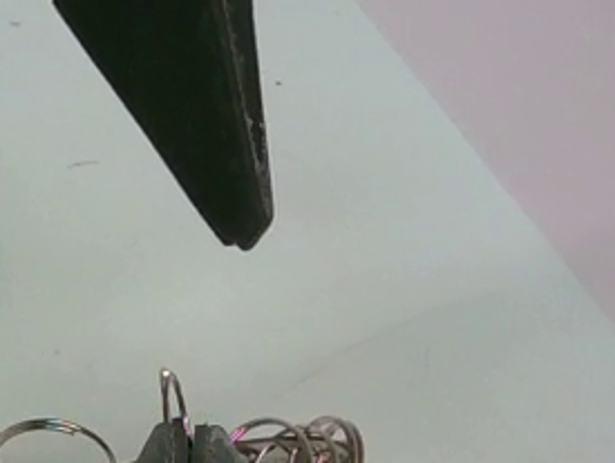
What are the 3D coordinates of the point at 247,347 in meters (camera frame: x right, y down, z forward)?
(-0.039, 0.075, 0.557)

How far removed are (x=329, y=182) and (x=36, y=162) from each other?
0.24 metres

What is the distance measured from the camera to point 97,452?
0.46 meters

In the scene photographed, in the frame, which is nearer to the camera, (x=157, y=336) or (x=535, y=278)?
(x=157, y=336)

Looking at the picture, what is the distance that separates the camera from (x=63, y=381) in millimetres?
475

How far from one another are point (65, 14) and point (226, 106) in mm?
45

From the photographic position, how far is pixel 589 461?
2.087 ft

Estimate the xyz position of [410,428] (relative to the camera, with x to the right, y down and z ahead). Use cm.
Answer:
(6.7, 13.0, 57.7)

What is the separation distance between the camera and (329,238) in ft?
2.18

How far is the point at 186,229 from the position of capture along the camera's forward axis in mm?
599

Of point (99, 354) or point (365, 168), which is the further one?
point (365, 168)

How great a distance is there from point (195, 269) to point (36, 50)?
0.688 ft

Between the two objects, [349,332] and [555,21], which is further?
[555,21]

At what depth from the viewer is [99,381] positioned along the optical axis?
487mm

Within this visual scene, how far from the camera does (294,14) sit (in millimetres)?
841

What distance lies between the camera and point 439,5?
845 millimetres

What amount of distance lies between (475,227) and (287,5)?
0.899ft

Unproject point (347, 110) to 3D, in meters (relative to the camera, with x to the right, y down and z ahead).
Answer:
(0.032, -0.102, 0.785)

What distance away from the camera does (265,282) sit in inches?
23.69

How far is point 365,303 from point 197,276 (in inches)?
5.15

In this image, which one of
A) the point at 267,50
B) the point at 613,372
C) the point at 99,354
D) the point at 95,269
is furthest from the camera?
the point at 267,50

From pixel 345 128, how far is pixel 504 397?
26.4 centimetres

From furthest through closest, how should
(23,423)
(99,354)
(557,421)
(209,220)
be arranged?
(557,421) > (99,354) > (23,423) > (209,220)
